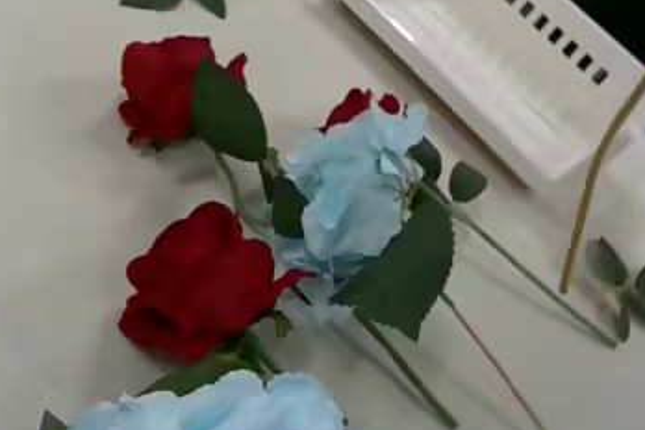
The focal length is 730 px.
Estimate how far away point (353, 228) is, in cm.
43.0
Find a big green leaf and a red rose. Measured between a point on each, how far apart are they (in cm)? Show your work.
Big green leaf: pixel (408, 275), depth ≈ 39.8 cm
Red rose: pixel (201, 284), depth ≈ 34.4 cm
Difference in the image plane ≈ 10.2 cm
Depth difference = 39.8 - 34.4 = 5.4 cm
Distance = √(difference in the image plane² + depth difference²) = √(10.2² + 5.4²) = 11.5 cm
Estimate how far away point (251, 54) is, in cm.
63.5
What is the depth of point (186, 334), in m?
0.343
